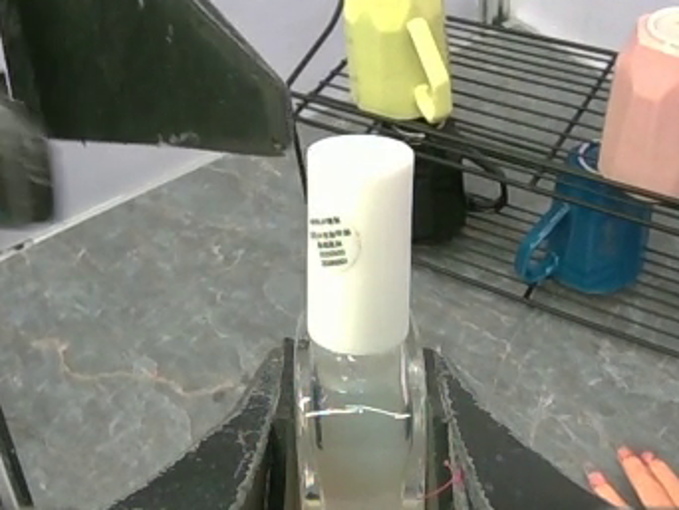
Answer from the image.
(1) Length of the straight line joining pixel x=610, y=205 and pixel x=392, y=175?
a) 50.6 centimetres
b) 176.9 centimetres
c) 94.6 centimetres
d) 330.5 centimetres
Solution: a)
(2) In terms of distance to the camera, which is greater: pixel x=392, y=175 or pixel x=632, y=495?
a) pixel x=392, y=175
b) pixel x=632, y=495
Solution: b)
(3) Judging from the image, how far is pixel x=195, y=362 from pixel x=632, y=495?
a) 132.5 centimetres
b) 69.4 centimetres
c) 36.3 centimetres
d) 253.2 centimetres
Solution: c)
